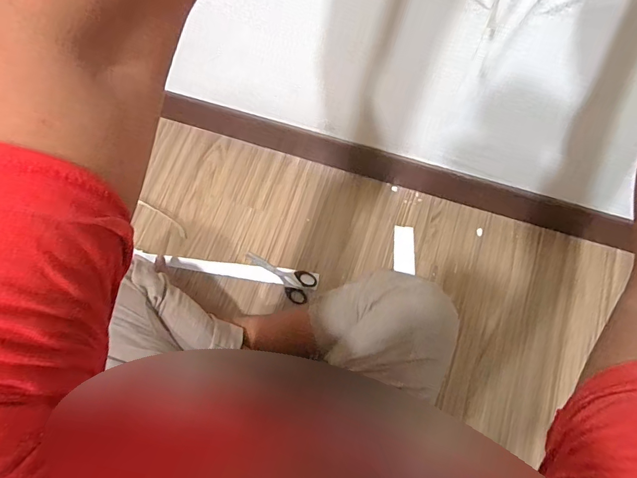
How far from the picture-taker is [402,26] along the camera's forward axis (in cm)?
51.6

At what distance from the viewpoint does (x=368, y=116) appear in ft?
2.322

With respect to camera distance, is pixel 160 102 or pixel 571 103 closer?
pixel 160 102

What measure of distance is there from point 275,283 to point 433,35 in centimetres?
50.6

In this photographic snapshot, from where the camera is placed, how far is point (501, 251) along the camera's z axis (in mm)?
826

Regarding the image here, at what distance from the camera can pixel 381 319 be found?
60.7cm

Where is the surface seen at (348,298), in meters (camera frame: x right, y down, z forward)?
(0.046, 0.092, 0.638)

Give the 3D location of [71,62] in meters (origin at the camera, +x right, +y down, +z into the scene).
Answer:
(-0.097, -0.069, 0.163)

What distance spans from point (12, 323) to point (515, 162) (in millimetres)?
694

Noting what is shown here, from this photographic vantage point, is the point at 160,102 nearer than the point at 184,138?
Yes

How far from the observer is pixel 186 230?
0.853 metres

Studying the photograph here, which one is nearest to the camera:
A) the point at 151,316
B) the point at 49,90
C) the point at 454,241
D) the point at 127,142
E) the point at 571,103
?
the point at 49,90

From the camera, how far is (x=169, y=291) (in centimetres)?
62.1

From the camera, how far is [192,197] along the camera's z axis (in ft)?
2.892

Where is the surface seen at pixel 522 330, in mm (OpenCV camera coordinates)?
(380, 171, 769)

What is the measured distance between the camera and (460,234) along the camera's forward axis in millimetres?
835

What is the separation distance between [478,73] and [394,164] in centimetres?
35.2

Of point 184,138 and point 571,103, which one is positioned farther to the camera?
point 184,138

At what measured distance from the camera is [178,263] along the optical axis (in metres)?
0.830

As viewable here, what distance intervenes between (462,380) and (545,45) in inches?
22.05

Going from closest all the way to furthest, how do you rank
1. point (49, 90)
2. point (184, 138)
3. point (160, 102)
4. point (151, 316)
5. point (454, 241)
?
point (49, 90)
point (160, 102)
point (151, 316)
point (454, 241)
point (184, 138)

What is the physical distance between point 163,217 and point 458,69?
625mm

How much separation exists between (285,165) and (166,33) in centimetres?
70.5
